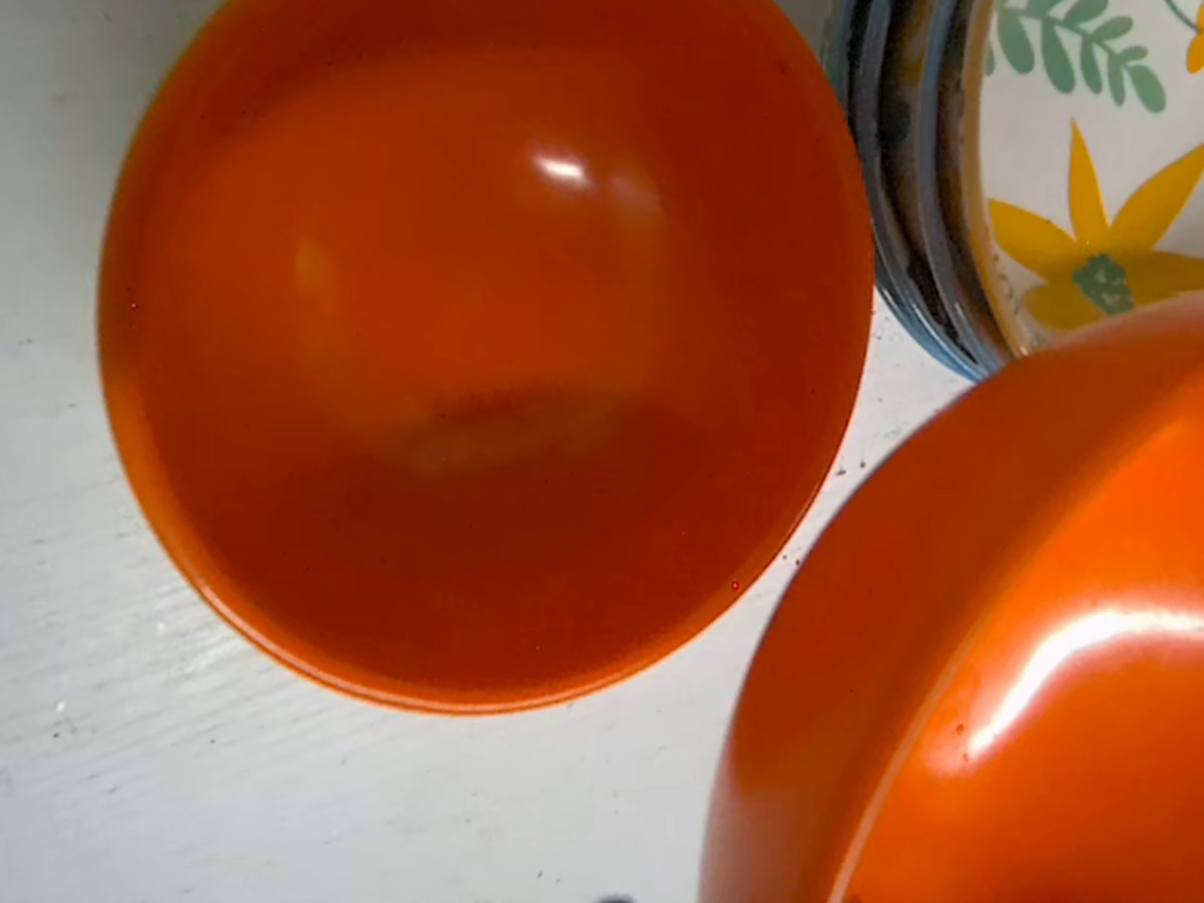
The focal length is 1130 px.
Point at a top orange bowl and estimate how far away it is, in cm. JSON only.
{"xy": [480, 285], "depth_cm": 20.4}
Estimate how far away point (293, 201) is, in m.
0.18
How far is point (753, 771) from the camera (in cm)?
9.1
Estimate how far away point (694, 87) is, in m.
0.19
